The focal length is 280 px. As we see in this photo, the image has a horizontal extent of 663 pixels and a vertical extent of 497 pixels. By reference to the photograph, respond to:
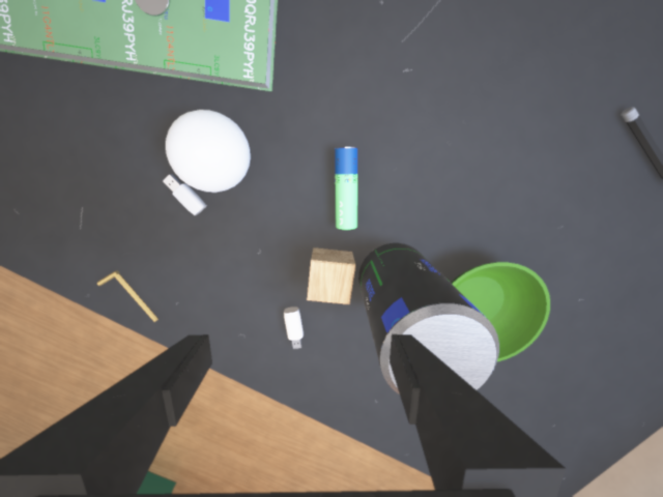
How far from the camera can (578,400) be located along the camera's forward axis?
315mm

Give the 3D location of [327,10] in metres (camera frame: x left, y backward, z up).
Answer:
(0.003, -0.205, 0.175)

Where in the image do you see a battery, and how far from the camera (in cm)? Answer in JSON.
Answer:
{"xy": [346, 187], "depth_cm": 22.5}

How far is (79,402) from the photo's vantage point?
116.0 cm

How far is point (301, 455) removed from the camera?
4.142ft

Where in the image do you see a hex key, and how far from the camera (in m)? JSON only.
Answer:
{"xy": [130, 291], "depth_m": 0.265}

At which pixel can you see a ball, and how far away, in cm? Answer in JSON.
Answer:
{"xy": [207, 150], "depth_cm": 18.0}

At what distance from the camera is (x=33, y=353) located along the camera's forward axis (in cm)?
108.7

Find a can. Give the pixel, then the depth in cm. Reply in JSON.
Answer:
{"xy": [425, 313], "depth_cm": 14.4}

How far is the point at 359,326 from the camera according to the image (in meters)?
0.284

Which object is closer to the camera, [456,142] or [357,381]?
[456,142]

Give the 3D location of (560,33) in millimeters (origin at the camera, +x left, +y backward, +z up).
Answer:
(-173, -211, 162)

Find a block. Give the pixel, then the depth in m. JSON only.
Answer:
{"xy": [330, 275], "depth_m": 0.228}

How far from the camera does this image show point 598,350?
0.971ft

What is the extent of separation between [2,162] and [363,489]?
5.576ft

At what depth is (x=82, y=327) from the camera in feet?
3.463

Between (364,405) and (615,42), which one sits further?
(364,405)

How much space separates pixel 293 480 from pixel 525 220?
1580mm

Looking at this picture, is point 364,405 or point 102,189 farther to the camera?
point 364,405

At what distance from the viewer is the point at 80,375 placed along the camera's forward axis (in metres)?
1.120

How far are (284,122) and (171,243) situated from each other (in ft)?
0.489

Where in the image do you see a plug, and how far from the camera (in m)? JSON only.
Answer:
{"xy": [293, 325], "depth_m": 0.268}
